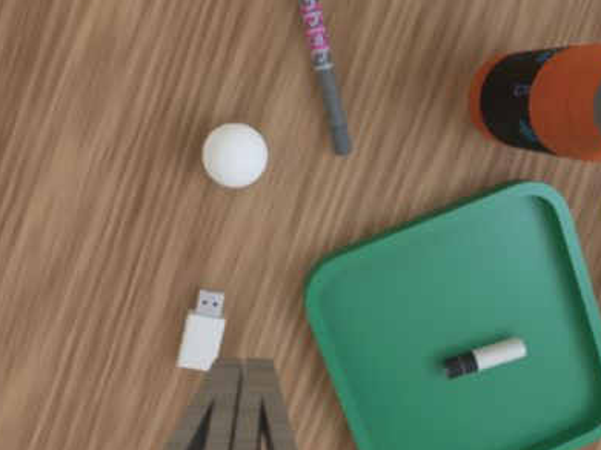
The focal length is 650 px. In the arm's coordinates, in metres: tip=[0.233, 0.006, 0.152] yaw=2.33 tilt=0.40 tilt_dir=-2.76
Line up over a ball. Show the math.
Ball: at (234, 155)
Going straight down, the gripper lands at: (219, 185)
Offset right in the picture: about 0.006 m
Offset up in the picture: about 0.018 m
Picture right, in the arm's axes = (cos(yaw), sin(yaw)) = (cos(2.33), sin(2.33)) = (-0.688, 0.725)
Picture up, in the arm's axes = (-sin(yaw), cos(yaw)) = (-0.725, -0.688)
Move = offset right * picture right + offset up * picture up = 0.006 * (-0.688, 0.725) + 0.018 * (-0.725, -0.688) = (-0.017, -0.008) m
Goal = tip + move = (0.233, 0.006) + (-0.017, -0.008) = (0.216, -0.002) m
Length of the move = sqrt((-0.017)^2 + (-0.008)^2) = 0.019 m
Lined up before the move (within 0.02 m)? 0.019 < 0.02, so yes
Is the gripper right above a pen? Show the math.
Pen: at (311, 11)
Going straight down, the gripper lands at: (219, 185)
Offset right in the picture: about 0.043 m
Offset up in the picture: about 0.085 m
Picture right, in the arm's axes = (cos(yaw), sin(yaw)) = (cos(2.33), sin(2.33)) = (-0.688, 0.725)
Picture up, in the arm's axes = (-sin(yaw), cos(yaw)) = (-0.725, -0.688)
Move = offset right * picture right + offset up * picture up = 0.043 * (-0.688, 0.725) + 0.085 * (-0.725, -0.688) = (-0.091, -0.027) m
Goal = tip + move = (0.233, 0.006) + (-0.091, -0.027) = (0.142, -0.021) m
Length of the move = sqrt((-0.091)^2 + (-0.027)^2) = 0.095 m
Lined up (within 0.02 m)? 0.095 >= 0.02, so no
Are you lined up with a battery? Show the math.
Battery: at (483, 358)
Going straight down, the gripper lands at: (219, 185)
Offset right in the picture: about 0.138 m
Offset up in the picture: about -0.091 m
Picture right, in the arm's axes = (cos(yaw), sin(yaw)) = (cos(2.33), sin(2.33)) = (-0.688, 0.725)
Picture up, in the arm's axes = (-sin(yaw), cos(yaw)) = (-0.725, -0.688)
Move = offset right * picture right + offset up * picture up = 0.138 * (-0.688, 0.725) + (-0.091) * (-0.725, -0.688) = (-0.029, 0.163) m
Goal = tip + move = (0.233, 0.006) + (-0.029, 0.163) = (0.204, 0.169) m
Length of the move = sqrt((-0.029)^2 + 0.163^2) = 0.166 m
Lined up (within 0.02 m)? 0.166 >= 0.02, so no
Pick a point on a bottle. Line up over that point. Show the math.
Bottle: at (577, 102)
Going straight down, the gripper lands at: (219, 185)
Offset right in the picture: about 0.135 m
Offset up in the picture: about 0.046 m
Picture right, in the arm's axes = (cos(yaw), sin(yaw)) = (cos(2.33), sin(2.33)) = (-0.688, 0.725)
Picture up, in the arm's axes = (-sin(yaw), cos(yaw)) = (-0.725, -0.688)
Move = offset right * picture right + offset up * picture up = 0.135 * (-0.688, 0.725) + 0.046 * (-0.725, -0.688) = (-0.126, 0.066) m
Goal = tip + move = (0.233, 0.006) + (-0.126, 0.066) = (0.107, 0.072) m
Length of the move = sqrt((-0.126)^2 + 0.066^2) = 0.142 m
Lined up before the move (within 0.02 m)? 0.142 >= 0.02, so no
